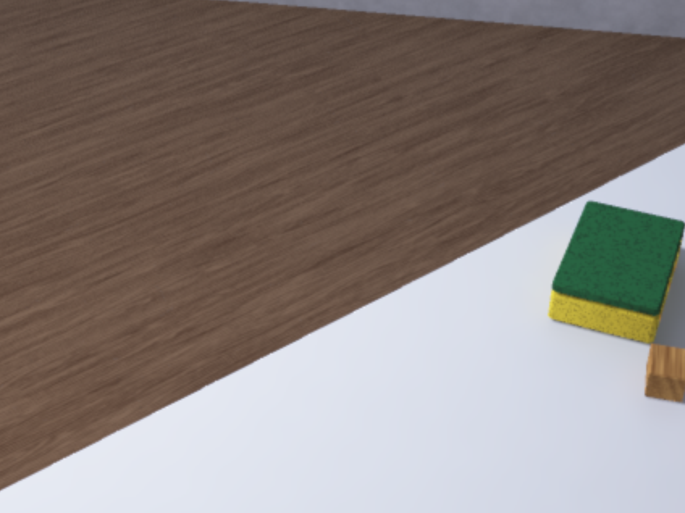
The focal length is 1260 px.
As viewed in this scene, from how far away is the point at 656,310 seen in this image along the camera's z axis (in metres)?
0.65

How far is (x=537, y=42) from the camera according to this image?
290.4 centimetres

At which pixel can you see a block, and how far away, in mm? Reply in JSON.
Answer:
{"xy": [666, 373], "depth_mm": 623}

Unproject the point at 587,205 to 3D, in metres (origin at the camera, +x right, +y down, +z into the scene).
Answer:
(0.141, -0.029, 0.726)

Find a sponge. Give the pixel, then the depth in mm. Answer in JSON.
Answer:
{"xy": [617, 271], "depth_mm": 675}

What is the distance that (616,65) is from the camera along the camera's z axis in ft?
9.25

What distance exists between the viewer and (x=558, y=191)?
2.39 m

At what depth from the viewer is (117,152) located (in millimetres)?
2473

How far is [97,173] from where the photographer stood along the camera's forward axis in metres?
2.41

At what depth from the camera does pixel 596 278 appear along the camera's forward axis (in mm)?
670

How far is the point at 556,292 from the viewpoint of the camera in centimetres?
66.9
